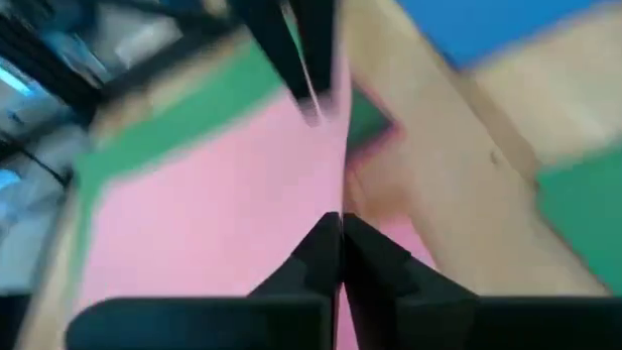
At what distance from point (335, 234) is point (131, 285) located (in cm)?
24.9

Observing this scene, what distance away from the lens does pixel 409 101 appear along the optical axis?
24.6cm

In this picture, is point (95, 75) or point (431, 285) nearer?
point (431, 285)

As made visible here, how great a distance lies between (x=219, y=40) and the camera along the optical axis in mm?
452

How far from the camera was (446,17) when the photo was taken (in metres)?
0.281

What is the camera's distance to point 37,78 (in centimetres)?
41.7

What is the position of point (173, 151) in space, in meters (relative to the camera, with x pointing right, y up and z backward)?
(-0.147, 0.025, -0.352)

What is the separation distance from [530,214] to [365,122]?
0.419ft

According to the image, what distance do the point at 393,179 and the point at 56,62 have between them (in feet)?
1.534

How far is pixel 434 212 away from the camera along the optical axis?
7.55 inches

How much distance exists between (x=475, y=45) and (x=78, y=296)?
0.392 m

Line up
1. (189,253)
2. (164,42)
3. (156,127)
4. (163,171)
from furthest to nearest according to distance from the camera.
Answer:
(164,42) → (156,127) → (163,171) → (189,253)

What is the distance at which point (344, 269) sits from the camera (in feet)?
0.298

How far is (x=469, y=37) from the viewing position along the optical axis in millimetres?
255

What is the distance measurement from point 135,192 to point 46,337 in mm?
142

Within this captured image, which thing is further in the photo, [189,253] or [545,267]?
[189,253]

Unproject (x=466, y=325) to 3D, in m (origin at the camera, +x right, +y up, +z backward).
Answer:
(0.018, -0.017, -0.037)

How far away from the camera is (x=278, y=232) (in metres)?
0.233

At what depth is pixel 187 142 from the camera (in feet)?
1.152

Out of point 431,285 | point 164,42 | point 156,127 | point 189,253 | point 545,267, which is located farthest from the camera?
point 164,42

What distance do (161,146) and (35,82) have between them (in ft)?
0.720

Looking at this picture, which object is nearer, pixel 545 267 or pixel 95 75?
pixel 545 267

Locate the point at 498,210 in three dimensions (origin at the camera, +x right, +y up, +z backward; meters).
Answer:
(0.102, -0.019, -0.177)
